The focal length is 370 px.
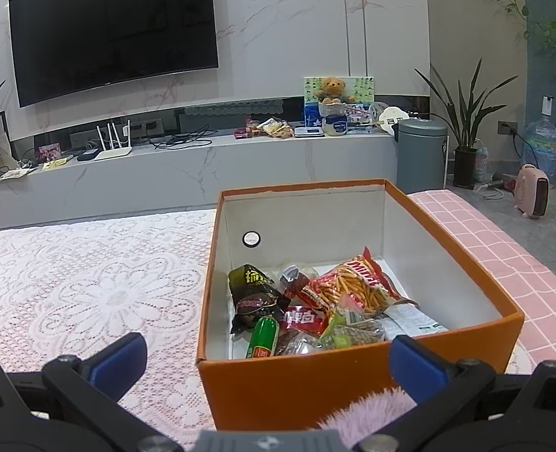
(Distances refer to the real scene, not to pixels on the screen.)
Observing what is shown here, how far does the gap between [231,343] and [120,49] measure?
6.221 ft

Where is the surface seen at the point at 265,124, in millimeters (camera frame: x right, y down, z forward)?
(-66, -549, 1988)

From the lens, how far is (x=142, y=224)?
691 millimetres

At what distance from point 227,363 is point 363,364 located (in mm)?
79

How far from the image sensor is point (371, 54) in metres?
1.912

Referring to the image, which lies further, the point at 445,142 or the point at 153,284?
the point at 445,142

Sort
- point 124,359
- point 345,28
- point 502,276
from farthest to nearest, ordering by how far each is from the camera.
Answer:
1. point 345,28
2. point 502,276
3. point 124,359

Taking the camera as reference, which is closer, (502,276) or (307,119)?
(502,276)

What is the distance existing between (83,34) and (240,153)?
1.118 metres

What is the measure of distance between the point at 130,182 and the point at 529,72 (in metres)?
2.556

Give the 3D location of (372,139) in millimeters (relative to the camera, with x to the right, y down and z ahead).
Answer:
(476, -438, 1836)

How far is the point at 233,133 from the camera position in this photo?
205.0cm

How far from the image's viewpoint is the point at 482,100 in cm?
199.7

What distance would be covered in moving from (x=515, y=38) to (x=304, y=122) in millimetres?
1532

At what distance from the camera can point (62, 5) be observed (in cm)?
157.1

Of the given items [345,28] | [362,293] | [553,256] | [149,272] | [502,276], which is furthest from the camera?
[345,28]

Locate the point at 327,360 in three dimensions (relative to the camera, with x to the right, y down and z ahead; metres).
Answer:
(0.028, 0.076, 0.205)

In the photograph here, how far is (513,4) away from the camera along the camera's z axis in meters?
1.729

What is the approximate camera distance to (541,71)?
75.62 inches

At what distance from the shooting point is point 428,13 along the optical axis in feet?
5.946

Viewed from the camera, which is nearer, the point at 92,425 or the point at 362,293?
the point at 92,425

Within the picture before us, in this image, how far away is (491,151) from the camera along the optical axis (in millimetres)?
2160

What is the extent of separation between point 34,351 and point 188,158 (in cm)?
155.9
